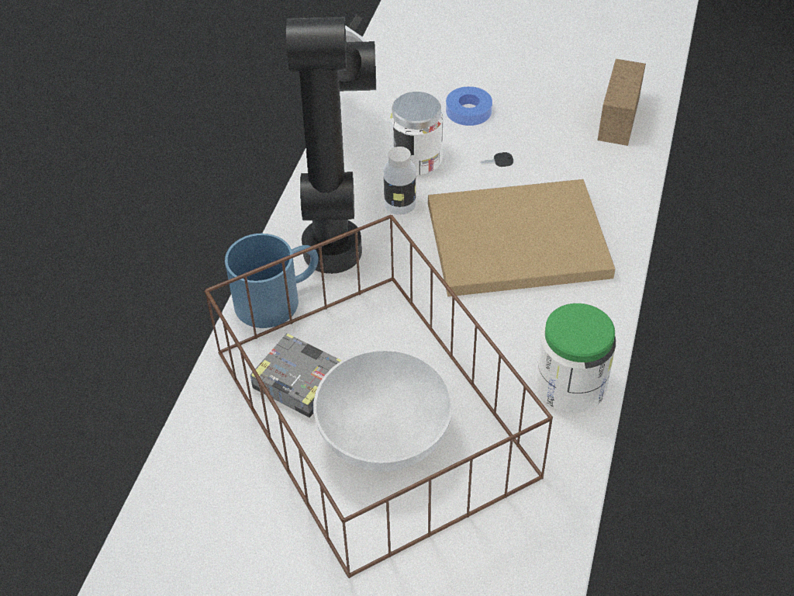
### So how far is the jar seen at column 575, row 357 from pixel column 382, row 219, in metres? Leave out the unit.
0.30

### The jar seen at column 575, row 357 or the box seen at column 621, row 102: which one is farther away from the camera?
box

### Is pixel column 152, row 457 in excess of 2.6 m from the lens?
no

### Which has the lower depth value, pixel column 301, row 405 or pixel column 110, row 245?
pixel column 301, row 405

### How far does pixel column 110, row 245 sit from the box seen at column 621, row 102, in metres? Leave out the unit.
1.22

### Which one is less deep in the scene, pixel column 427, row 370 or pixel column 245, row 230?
pixel column 427, row 370

